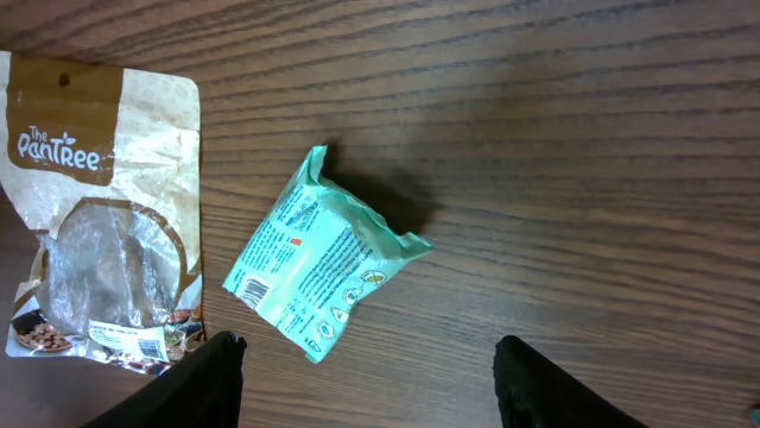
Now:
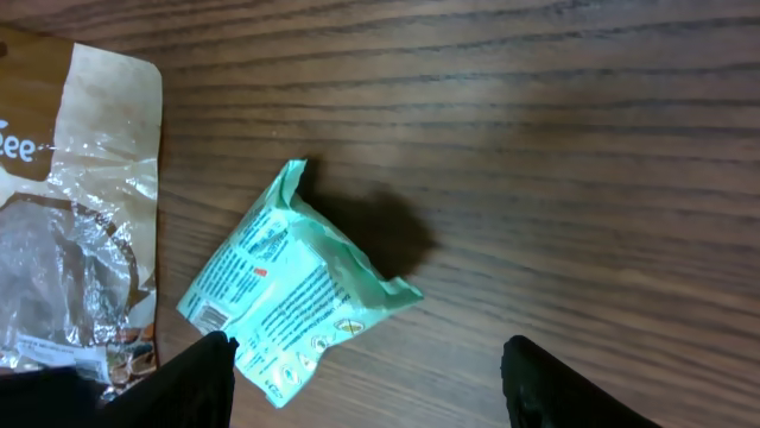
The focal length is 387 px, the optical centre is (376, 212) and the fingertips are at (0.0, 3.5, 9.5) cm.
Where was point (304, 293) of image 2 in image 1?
[334, 253]
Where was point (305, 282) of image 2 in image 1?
[334, 244]
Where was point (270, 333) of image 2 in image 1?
[306, 294]
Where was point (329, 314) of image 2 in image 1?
[356, 267]
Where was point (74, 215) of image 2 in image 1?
[132, 213]
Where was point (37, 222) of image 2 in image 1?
[103, 222]
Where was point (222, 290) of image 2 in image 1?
[264, 263]
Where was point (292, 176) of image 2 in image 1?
[317, 159]
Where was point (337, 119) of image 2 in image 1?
[349, 110]
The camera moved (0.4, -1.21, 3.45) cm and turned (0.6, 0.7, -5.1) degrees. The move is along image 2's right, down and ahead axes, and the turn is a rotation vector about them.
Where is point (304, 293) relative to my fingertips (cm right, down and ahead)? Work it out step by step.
Same point in image 1: (334, 253)
Lens distortion: small
Corrected for the turn = (334, 253) rotated by (-0.6, -0.7, 5.1) degrees = (325, 253)
Shift in y = 253 - 293 = -40 px
Pixels from centre = 253 - 212 = 41 px
Depth = (focal length * move down - pixels from centre * move ahead) / shift = (387 * (-1.21) - 41 * 3.45) / (-40) = (-468.27 - 141.45) / (-40) = -609.72 / (-40) = 15.2 cm
Right of the camera = (x - centre x) * depth / focal length = (304 - 376) * 15.2 / 387 = -2.8 cm
Down from the camera = (y - centre y) * depth / focal length = (293 - 212) * 15.2 / 387 = 3.2 cm
Offset = (right, down, depth) - fingertips = (-2.8, 3.2, 15.2) - (0.0, 3.5, 9.5) = (-2.8, -0.3, 5.7) cm
Would closing now pinch that exact spot? no
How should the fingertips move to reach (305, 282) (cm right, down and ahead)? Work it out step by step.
Same point in image 1: (334, 244)
Lens distortion: small
Corrected for the turn = (334, 244) rotated by (-0.6, -0.7, 5.1) degrees = (326, 244)
Shift in y = 244 - 282 = -38 px
Pixels from centre = 244 - 212 = 32 px
Depth = (focal length * move down - pixels from centre * move ahead) / shift = (387 * (-1.21) - 32 * 3.45) / (-38) = (-468.27 - 110.4) / (-38) = -578.67 / (-38) = 15.2 cm
Right of the camera = (x - centre x) * depth / focal length = (305 - 376) * 15.2 / 387 = -2.8 cm
Down from the camera = (y - centre y) * depth / focal length = (282 - 212) * 15.2 / 387 = 2.7 cm
Offset = (right, down, depth) - fingertips = (-2.8, 2.7, 15.2) - (0.0, 3.5, 9.5) = (-2.8, -0.8, 5.7) cm
Would closing now pinch that exact spot? no
